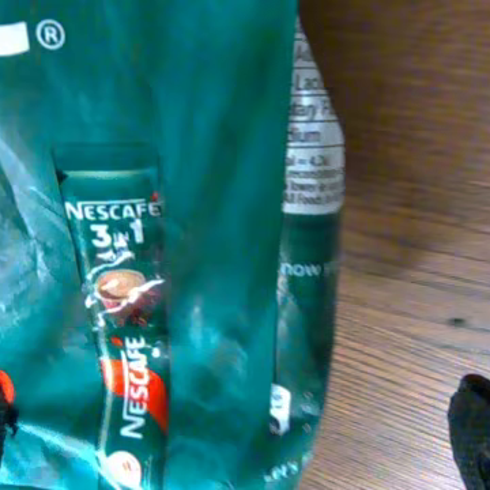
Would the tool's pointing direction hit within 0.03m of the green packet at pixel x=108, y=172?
No.
